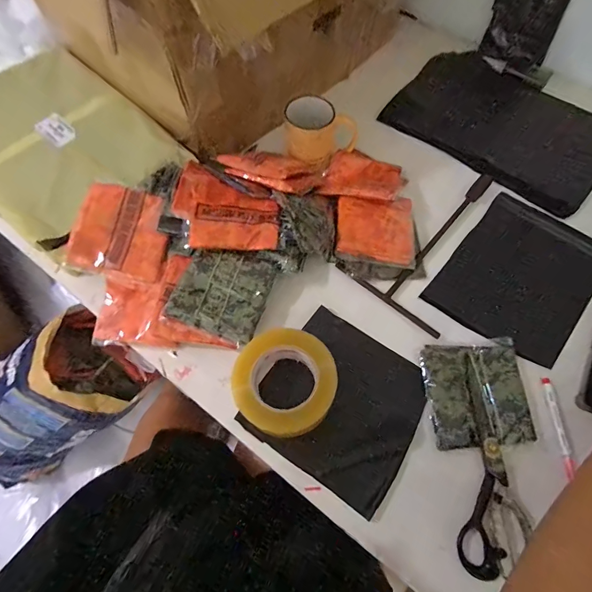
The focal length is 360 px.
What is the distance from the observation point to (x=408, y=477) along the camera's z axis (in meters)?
0.418

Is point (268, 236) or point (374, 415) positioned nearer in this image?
point (374, 415)

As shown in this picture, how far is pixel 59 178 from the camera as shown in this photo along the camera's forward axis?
550 mm

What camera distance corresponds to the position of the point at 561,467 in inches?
15.83

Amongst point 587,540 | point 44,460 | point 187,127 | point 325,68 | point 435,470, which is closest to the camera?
point 587,540

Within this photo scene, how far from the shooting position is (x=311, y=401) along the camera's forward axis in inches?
16.73

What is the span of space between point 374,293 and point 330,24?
47.4 centimetres

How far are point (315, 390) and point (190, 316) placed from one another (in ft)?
0.635

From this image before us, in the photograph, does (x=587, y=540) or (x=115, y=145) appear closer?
(x=587, y=540)

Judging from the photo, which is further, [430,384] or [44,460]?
[44,460]

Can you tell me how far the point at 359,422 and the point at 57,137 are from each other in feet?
2.088

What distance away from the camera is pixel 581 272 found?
1.748 feet

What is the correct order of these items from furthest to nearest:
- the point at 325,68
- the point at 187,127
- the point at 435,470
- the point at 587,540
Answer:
the point at 325,68, the point at 187,127, the point at 435,470, the point at 587,540

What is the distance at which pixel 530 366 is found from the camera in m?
0.482

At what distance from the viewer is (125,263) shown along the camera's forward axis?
20.02 inches

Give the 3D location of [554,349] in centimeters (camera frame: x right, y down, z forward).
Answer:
(36.4, 7.5, 48.4)

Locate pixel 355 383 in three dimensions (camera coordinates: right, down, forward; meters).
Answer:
(0.082, 0.118, 0.478)

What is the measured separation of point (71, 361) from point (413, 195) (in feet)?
2.587

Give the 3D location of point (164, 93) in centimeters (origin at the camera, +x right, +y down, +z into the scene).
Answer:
(-19.8, -30.9, 56.8)

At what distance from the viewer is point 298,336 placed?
44.1 centimetres

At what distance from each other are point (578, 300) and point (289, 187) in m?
0.458

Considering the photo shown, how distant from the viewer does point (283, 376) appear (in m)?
0.486

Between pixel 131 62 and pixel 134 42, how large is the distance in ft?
0.127
